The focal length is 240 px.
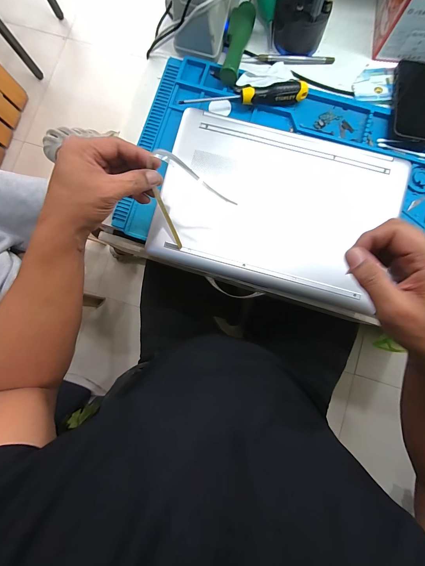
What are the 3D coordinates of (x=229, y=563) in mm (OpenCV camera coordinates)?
(11, 177, 158)

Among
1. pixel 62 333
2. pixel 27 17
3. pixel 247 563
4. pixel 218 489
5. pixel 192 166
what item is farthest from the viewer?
pixel 27 17

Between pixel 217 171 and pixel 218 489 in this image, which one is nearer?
pixel 218 489

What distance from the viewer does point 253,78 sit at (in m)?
0.395

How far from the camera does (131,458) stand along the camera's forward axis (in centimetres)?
21.9

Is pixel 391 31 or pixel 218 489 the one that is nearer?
pixel 218 489

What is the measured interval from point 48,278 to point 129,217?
156mm

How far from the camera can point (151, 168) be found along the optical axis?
0.986 ft

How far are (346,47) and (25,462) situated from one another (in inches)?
28.38

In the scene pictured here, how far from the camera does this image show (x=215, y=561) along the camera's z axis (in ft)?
0.523

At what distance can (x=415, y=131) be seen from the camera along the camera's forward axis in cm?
41.0

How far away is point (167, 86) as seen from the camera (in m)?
0.411

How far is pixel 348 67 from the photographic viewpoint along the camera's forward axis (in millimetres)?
410

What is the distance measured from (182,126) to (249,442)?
435mm

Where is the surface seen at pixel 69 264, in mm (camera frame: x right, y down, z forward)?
(-176, -24, 307)

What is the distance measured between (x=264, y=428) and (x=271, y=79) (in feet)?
1.672

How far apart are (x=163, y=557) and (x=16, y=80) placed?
1842mm

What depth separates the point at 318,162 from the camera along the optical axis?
1.216 feet

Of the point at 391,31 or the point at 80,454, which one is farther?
the point at 391,31

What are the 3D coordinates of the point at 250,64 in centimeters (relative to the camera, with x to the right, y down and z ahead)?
(6.7, -38.3, 41.6)

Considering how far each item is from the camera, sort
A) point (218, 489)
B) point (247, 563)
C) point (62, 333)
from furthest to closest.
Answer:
point (62, 333)
point (218, 489)
point (247, 563)

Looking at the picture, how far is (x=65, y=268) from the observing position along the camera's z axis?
0.303 metres

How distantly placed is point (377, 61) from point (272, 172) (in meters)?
0.278
